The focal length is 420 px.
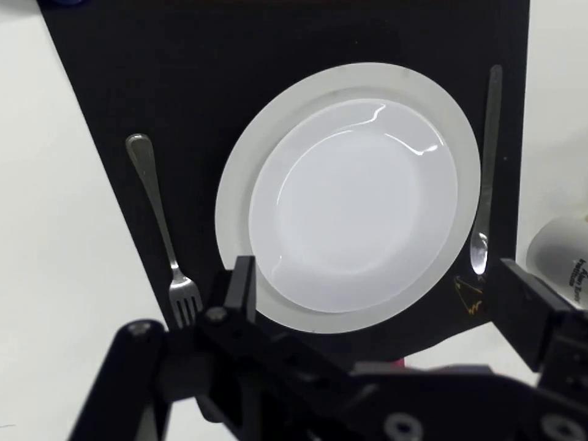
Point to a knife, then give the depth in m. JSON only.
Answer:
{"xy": [489, 154], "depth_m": 0.401}

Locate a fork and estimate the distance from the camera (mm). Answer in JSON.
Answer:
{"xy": [157, 208], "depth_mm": 327}

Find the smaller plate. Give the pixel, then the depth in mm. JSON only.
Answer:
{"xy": [354, 202], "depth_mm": 368}

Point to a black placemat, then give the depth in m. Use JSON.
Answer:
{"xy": [175, 67], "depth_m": 0.296}

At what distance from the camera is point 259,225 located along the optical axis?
345 mm

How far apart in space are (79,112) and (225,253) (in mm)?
147

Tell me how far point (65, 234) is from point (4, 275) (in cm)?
5.6

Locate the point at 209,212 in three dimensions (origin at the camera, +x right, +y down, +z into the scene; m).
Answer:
(-0.070, -0.007, 0.343)

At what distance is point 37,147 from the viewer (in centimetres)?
29.2

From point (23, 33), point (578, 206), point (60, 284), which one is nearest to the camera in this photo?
point (23, 33)

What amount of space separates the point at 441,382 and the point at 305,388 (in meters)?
0.028

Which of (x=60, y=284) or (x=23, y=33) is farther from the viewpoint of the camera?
(x=60, y=284)

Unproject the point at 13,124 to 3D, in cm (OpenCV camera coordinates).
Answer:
(-19.1, -6.5, 28.2)

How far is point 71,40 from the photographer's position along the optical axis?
273 millimetres

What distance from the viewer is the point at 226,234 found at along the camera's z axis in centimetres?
33.1

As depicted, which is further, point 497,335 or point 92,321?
point 497,335

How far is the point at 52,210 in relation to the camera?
310mm

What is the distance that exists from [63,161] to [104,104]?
2.03 inches

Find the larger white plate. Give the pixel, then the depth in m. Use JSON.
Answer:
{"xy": [298, 321], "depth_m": 0.381}

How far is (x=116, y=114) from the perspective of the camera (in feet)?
0.973

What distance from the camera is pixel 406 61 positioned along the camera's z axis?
1.129ft

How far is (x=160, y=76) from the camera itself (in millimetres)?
296
